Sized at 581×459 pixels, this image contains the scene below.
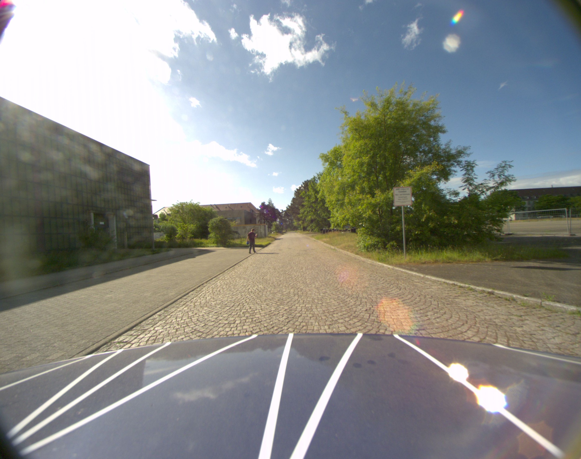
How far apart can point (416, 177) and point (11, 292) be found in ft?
47.5

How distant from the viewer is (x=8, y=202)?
1266cm

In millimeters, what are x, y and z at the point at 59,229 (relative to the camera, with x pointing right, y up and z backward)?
(-17514, 154, -15397)

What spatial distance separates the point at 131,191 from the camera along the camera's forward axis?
2252 cm

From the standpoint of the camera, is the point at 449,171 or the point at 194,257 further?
the point at 194,257

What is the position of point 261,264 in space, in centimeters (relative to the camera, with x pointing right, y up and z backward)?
(-153, -165, -1034)

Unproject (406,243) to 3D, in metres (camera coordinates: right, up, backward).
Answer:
(5.75, -0.57, -10.20)

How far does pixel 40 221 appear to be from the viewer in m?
14.3

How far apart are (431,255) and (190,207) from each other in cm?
3312

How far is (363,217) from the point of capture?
10122 mm

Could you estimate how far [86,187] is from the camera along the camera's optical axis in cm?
1756

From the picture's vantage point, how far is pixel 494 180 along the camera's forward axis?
924 centimetres

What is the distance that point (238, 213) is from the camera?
3118 inches

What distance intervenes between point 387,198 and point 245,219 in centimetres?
7264

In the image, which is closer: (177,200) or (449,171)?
(449,171)

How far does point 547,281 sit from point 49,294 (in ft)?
45.5

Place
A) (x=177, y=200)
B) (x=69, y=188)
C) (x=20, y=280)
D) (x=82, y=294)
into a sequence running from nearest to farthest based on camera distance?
(x=82, y=294) < (x=20, y=280) < (x=69, y=188) < (x=177, y=200)

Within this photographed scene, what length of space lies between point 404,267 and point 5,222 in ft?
73.2

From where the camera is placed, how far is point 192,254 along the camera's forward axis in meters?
15.3

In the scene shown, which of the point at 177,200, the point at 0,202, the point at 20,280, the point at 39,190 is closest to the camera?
the point at 20,280

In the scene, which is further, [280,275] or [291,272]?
[291,272]

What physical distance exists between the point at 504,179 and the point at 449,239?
333 centimetres

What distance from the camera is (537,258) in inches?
303
